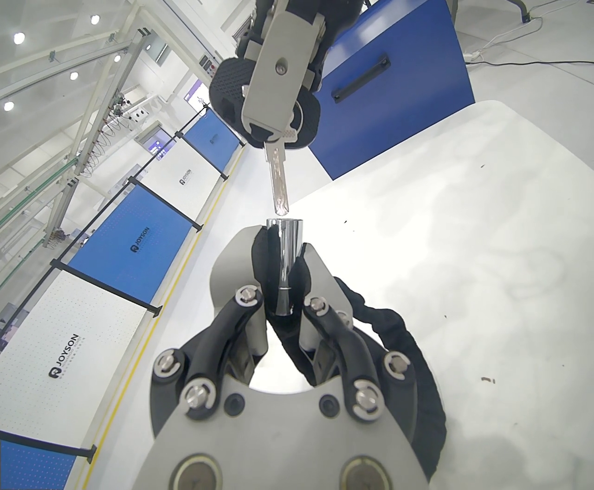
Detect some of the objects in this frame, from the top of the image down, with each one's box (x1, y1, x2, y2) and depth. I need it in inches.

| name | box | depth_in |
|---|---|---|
| blue cabinet | [310, 0, 474, 179] | 18.6 |
| blue partition panel | [184, 109, 239, 173] | 173.7 |
| white partition panel | [142, 140, 220, 219] | 142.9 |
| blue partition panel | [69, 186, 191, 303] | 106.9 |

